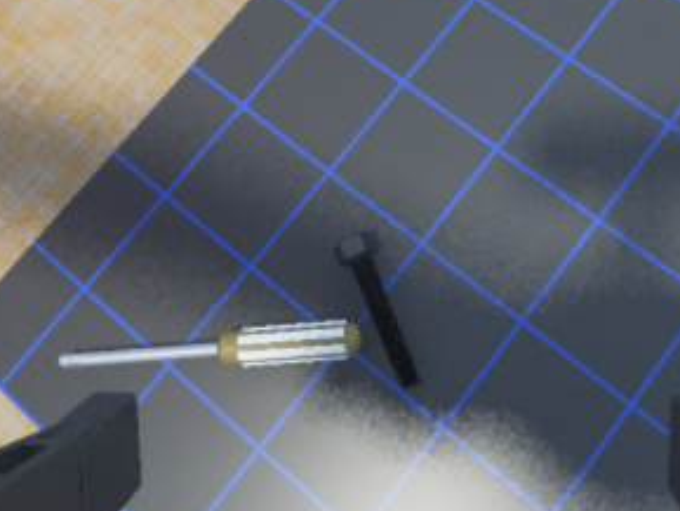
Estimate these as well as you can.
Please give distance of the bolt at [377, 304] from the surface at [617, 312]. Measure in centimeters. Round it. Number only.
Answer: 10
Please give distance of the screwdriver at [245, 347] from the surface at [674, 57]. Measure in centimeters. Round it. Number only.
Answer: 22
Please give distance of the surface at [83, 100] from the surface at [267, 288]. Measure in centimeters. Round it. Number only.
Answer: 13
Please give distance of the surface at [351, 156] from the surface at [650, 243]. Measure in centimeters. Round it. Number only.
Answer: 13
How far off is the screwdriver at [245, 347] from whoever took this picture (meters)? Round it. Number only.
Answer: 0.30
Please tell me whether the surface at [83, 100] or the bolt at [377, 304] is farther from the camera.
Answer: surface at [83, 100]
